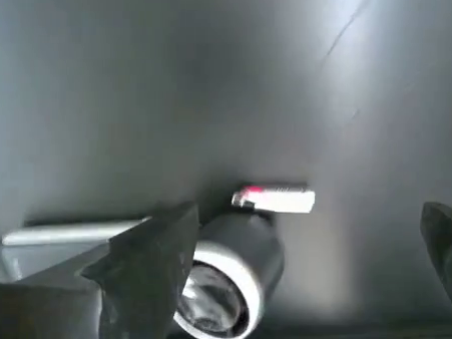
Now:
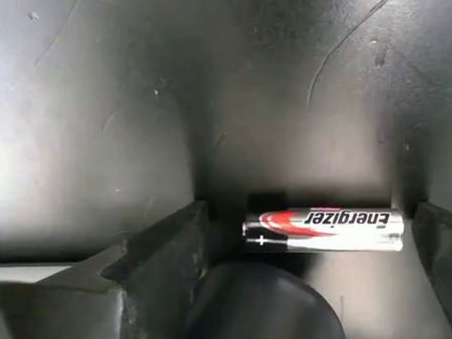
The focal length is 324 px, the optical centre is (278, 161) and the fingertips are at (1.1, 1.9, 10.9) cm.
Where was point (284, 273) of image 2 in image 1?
[256, 217]
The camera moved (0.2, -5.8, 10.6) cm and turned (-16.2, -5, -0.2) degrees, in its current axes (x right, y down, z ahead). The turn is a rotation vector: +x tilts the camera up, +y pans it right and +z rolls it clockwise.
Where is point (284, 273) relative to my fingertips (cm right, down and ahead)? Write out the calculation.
Same point in image 1: (256, 217)
Lens distortion: small
Without the rotation = (256, 217) rotated by (16.2, 5, 0.2) degrees = (285, 125)
Disparity in y = 125 - 273 = -148 px
Pixels from centre = 125 - 161 = -36 px
Depth = (focal length × move down - pixels from centre × move ahead) / disparity = (324 × (-5.8) - (-36) × 10.6) / (-148) = (-1879.2 - (-381.6)) / (-148) = -1497.6 / (-148) = 10.1 cm
Right of the camera = (x - centre x) × depth / focal length = (284 - 278) × 10.1 / 324 = 0.2 cm
Down from the camera = (y - centre y) × depth / focal length = (273 - 161) × 10.1 / 324 = 3.5 cm
From the fingertips = (right, down, depth) - fingertips = (0.2, 3.5, 10.1) - (1.1, 1.9, 10.9) = (-0.9, 1.6, -0.8) cm
If I closed now, would that point be between the fingertips? maybe
